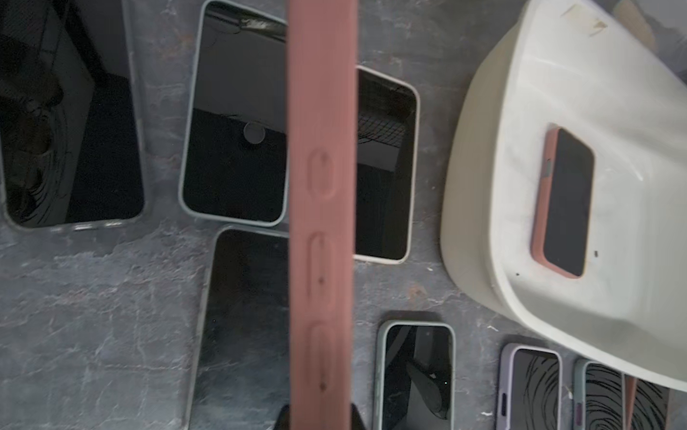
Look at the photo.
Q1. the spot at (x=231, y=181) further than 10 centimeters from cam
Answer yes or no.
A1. yes

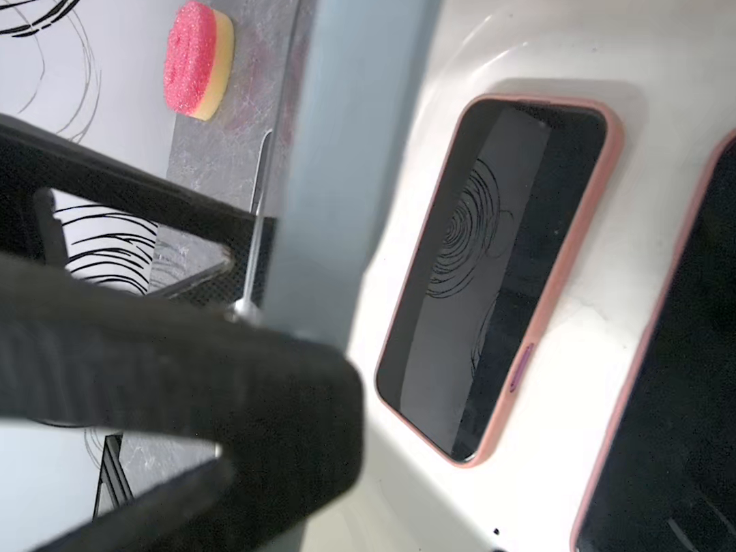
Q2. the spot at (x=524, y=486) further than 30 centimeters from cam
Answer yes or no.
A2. no

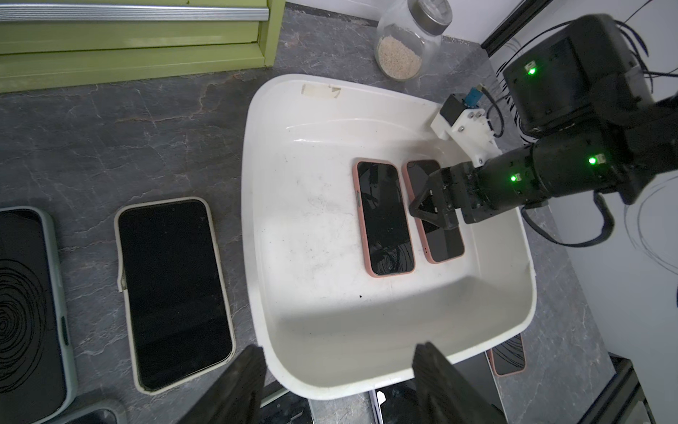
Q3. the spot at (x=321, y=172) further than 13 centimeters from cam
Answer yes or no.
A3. yes

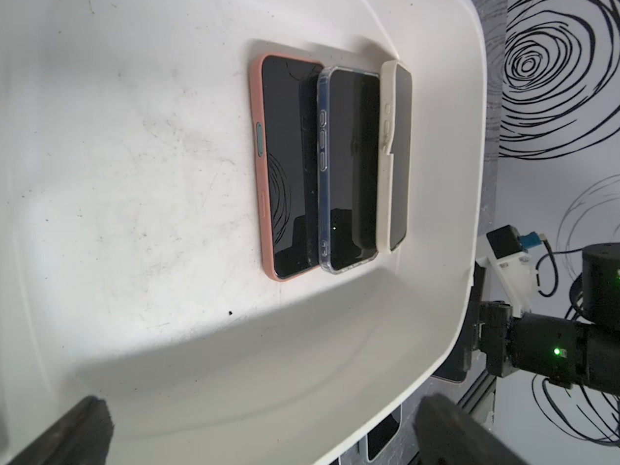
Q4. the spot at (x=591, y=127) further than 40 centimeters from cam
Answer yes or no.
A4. yes

